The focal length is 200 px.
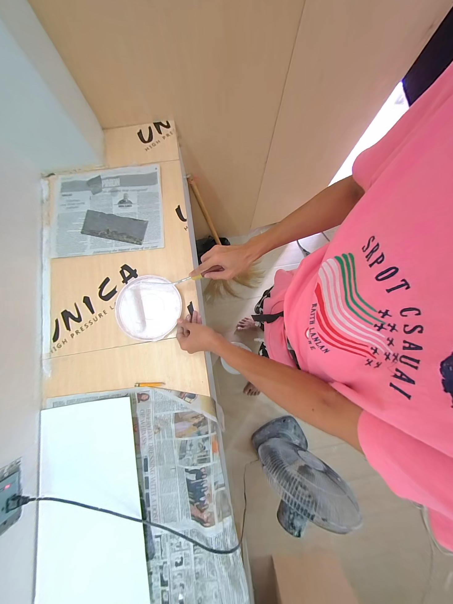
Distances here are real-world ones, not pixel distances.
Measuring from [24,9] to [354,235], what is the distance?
0.78 m

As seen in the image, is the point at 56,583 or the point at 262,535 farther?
the point at 262,535

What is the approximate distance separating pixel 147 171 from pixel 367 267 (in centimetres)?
65.6

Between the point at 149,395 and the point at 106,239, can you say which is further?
the point at 106,239

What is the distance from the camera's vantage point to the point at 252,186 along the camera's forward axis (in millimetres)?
1073

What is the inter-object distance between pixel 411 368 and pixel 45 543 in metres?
0.75

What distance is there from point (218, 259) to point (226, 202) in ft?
2.53

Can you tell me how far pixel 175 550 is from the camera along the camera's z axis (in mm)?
456

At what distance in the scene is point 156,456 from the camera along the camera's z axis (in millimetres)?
486

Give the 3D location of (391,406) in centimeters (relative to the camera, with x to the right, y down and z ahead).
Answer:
(16.3, 10.4, 19.7)

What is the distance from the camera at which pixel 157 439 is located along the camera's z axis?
0.49 meters

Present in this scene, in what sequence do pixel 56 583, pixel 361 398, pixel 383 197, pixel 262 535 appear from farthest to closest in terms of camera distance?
pixel 262 535 → pixel 56 583 → pixel 361 398 → pixel 383 197

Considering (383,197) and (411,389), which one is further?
(383,197)

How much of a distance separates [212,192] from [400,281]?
3.207 feet

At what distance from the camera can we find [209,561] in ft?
1.46

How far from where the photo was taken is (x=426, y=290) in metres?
0.18

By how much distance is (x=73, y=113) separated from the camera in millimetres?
583

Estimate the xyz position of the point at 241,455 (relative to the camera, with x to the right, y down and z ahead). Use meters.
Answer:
(0.089, 0.913, 1.184)

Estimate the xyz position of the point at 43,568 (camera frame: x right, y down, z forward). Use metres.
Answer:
(-0.370, 0.539, 0.404)

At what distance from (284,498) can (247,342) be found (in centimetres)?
76.0

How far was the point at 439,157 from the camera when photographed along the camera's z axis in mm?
168

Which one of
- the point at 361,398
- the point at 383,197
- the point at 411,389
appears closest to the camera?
the point at 411,389

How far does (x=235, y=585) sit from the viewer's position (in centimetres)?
44.3
